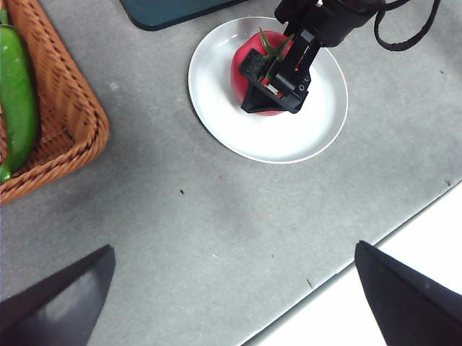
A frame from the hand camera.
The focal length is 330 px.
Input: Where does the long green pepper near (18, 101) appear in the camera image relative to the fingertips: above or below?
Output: above
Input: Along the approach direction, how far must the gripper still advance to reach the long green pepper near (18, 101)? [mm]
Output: 195 mm
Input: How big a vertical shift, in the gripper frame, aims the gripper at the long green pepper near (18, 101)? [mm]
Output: 28 mm up
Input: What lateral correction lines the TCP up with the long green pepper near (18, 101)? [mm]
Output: 197 mm to the left
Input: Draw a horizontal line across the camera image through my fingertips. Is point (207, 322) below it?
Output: yes
